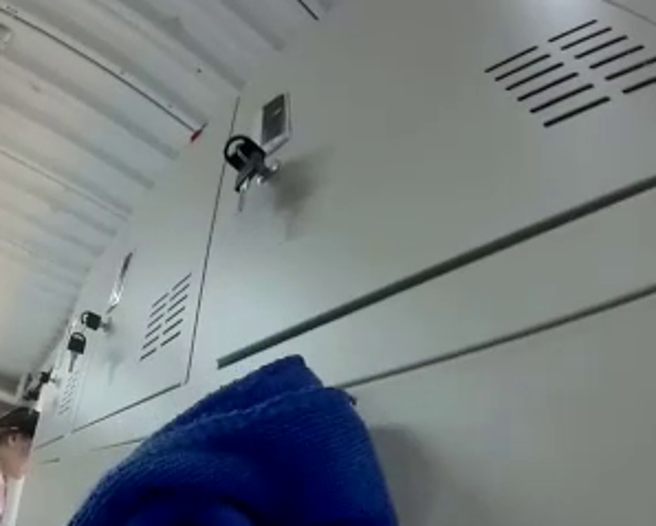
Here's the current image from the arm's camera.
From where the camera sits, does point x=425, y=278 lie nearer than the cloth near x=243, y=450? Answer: nope
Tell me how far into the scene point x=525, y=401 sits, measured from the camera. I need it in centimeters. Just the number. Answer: 8
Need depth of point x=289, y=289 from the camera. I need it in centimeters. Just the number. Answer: 16
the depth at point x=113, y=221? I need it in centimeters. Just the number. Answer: 178
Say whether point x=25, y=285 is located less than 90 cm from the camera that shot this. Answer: nope
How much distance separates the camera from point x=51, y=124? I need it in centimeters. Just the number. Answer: 130
